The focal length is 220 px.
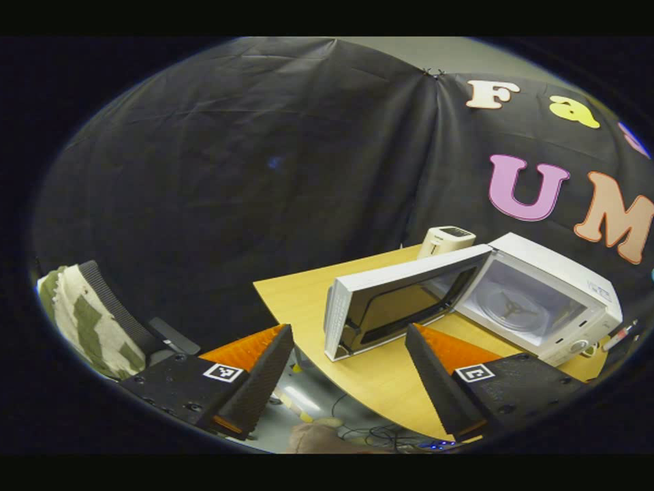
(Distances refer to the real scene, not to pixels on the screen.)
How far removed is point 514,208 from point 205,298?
47.08 inches

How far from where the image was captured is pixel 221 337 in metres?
0.785

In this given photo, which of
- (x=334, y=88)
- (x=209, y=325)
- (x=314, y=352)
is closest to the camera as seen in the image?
(x=314, y=352)

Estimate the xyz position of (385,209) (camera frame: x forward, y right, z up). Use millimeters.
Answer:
(895, 250, 179)

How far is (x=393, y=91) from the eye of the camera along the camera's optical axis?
0.617m

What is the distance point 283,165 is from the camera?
60.9 centimetres

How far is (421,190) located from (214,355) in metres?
1.009

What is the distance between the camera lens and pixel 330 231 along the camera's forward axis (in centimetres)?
80.8

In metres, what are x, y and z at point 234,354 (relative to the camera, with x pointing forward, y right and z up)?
(0.093, -0.050, -0.064)

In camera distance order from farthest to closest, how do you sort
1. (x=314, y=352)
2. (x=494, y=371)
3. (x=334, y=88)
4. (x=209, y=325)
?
(x=209, y=325), (x=334, y=88), (x=314, y=352), (x=494, y=371)

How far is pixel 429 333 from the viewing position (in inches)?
4.57

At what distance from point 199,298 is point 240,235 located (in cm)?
30.8

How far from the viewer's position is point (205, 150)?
47.2cm

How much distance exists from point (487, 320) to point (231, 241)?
0.756m

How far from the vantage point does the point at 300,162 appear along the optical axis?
0.629 meters

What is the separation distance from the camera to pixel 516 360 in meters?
0.057

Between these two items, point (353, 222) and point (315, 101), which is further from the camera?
point (353, 222)

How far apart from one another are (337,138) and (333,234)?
399 mm

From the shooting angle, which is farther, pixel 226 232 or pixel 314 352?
pixel 226 232

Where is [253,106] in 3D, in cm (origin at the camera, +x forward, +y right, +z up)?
(46.6, -22.0, 43.6)

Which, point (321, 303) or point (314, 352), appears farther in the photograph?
point (321, 303)

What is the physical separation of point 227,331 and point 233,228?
0.508 metres

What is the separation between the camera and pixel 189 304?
2.140 feet
